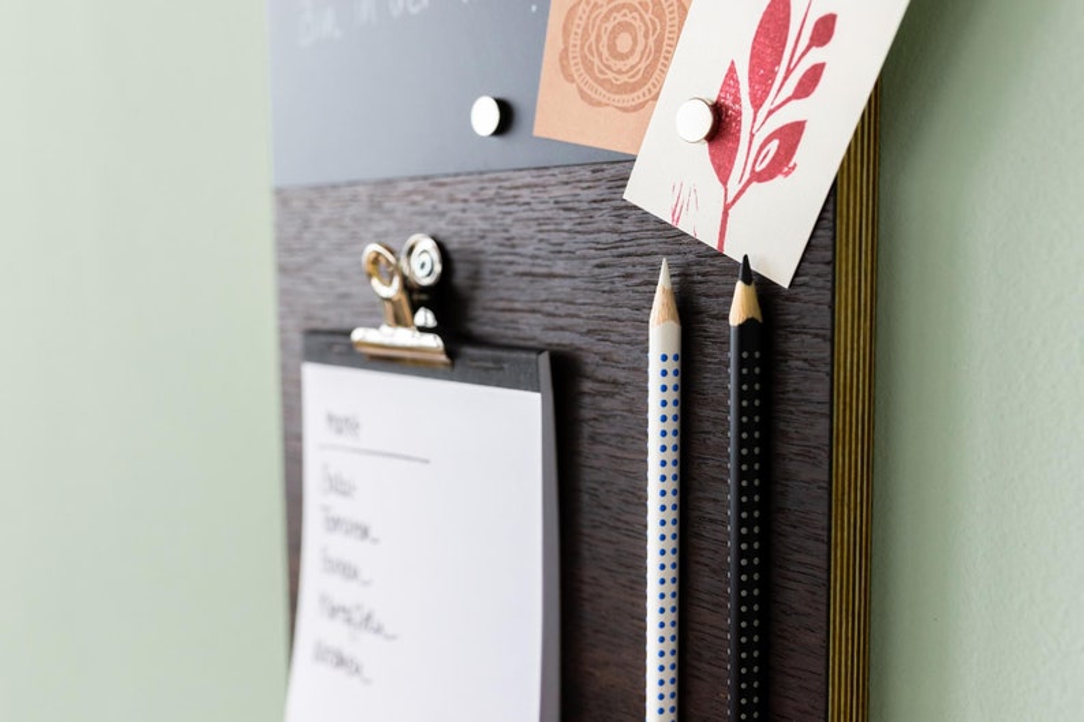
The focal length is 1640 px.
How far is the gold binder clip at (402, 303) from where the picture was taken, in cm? Close to 42.2 cm.
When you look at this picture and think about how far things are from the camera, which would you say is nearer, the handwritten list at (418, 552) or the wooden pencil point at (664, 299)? I'd say the wooden pencil point.
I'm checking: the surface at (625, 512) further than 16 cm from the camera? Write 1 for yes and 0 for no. 1
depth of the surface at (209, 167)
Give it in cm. Depth: 51.5 cm.
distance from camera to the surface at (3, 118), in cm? Roughly 55.1 cm from the viewpoint.
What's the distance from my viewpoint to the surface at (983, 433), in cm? 33.5 cm from the camera.
